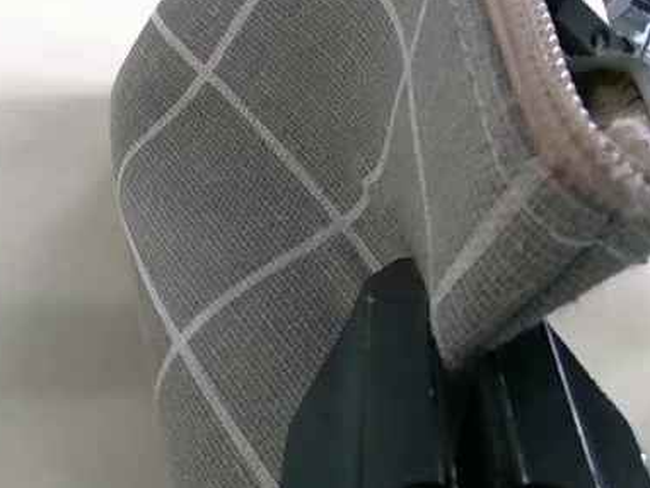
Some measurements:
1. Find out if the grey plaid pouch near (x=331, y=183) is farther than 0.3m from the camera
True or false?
False
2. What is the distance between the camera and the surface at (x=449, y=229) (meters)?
0.069m
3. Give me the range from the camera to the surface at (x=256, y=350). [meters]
0.109m
